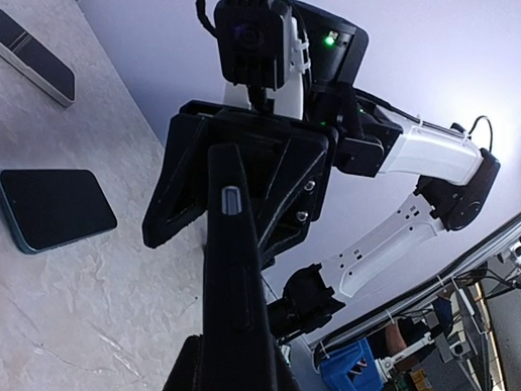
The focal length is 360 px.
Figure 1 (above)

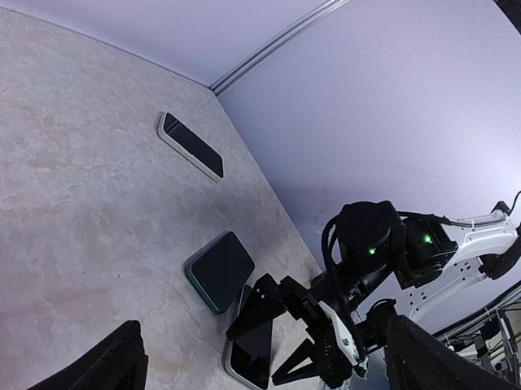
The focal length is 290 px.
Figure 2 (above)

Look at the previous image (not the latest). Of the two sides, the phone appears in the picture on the left.
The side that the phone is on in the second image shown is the left.
